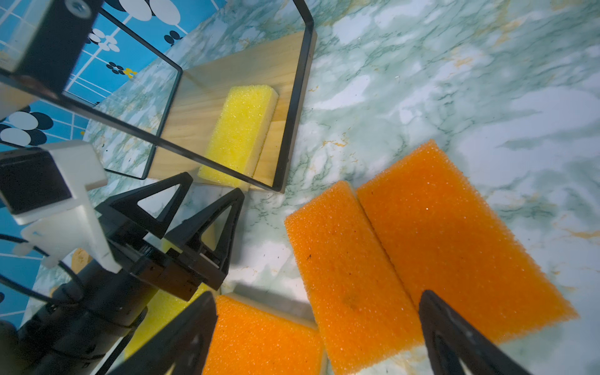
Input: Compared with the yellow sponge near (234, 149), which side edge of the frame is the orange rectangular foam sponge near (455, 252) closer to, right or left?
Output: right
Input: To find the orange rectangular foam sponge near (455, 252) in the image after spotting the yellow sponge near (234, 149), should I look right or left?
Output: right
Input: If a flash went off at the camera, which object would its light reach last, the orange rectangular foam sponge near (455, 252) or the yellow sponge near (234, 149)?
Output: the yellow sponge
